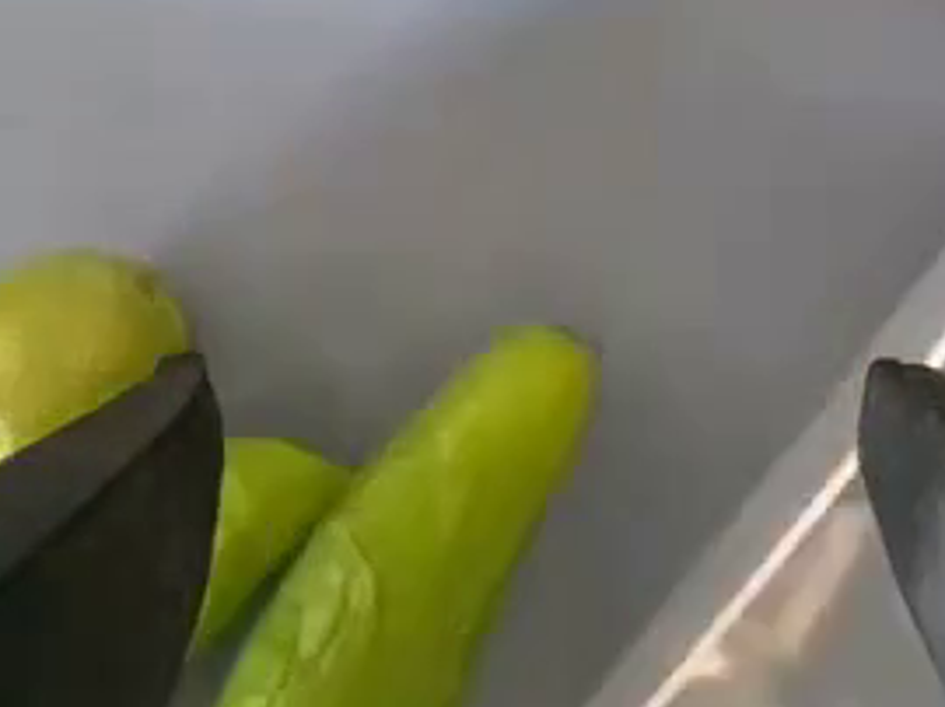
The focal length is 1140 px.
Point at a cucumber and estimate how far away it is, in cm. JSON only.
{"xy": [344, 691], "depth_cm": 21.6}
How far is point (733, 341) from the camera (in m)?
0.244
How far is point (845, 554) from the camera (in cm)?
23.2
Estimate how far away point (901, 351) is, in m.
0.233
